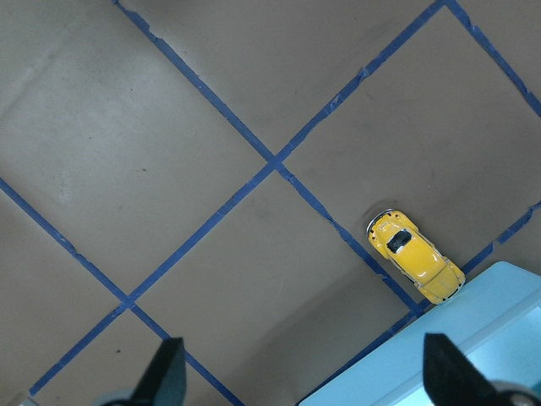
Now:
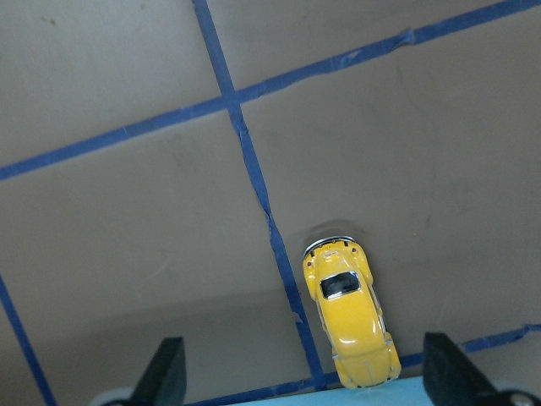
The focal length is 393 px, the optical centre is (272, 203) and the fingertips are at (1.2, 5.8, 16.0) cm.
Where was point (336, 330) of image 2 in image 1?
[411, 269]
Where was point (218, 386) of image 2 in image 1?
[353, 346]
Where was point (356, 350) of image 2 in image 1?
[430, 276]
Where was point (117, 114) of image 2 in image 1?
[209, 205]
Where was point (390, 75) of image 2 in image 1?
[364, 100]
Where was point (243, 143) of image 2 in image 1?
[295, 184]
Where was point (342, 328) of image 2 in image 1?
[414, 266]
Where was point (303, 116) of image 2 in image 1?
[323, 150]
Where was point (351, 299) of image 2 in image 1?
[410, 246]
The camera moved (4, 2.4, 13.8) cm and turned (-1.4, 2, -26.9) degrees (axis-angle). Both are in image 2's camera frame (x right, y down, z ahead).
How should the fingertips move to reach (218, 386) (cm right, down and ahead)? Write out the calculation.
In image 1: (353, 346)
Lens distortion: small
Corrected for the turn = (353, 346) rotated by (1.4, -2, 26.9) degrees = (268, 353)
Shift in x = 268 - 218 = 50 px
Pixels from centre = 268 - 272 = -4 px
Depth = (focal length * move right - pixels from centre * move ahead) / shift = (393 * 4 - (-4) * 13.8) / 50 = (1572 - (-55.2)) / 50 = 1627.2 / 50 = 32.5 cm
Right of the camera = (x - centre x) * depth / focal length = (218 - 272) * 32.5 / 393 = -4.5 cm
Down from the camera = (y - centre y) * depth / focal length = (386 - 203) * 32.5 / 393 = 15.1 cm
Offset = (right, down, depth) - fingertips = (-4.5, 15.1, 32.5) - (1.2, 5.8, 16.0) = (-5.7, 9.3, 16.5) cm
Between the fingers? no
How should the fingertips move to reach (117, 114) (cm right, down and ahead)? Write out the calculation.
In image 1: (209, 205)
Lens distortion: small
Corrected for the turn = (209, 205) rotated by (1.4, -2, 26.9) degrees = (203, 164)
Shift in x = 203 - 117 = 86 px
Pixels from centre = 203 - 272 = -69 px
Depth = (focal length * move right - pixels from centre * move ahead) / shift = (393 * 4 - (-69) * 13.8) / 86 = (1572 - (-952.2)) / 86 = 2524.2 / 86 = 29.4 cm
Right of the camera = (x - centre x) * depth / focal length = (117 - 272) * 29.4 / 393 = -11.6 cm
Down from the camera = (y - centre y) * depth / focal length = (114 - 203) * 29.4 / 393 = -6.7 cm
Offset = (right, down, depth) - fingertips = (-11.6, -6.7, 29.4) - (1.2, 5.8, 16.0) = (-12.8, -12.5, 13.4) cm
Between the fingers? no
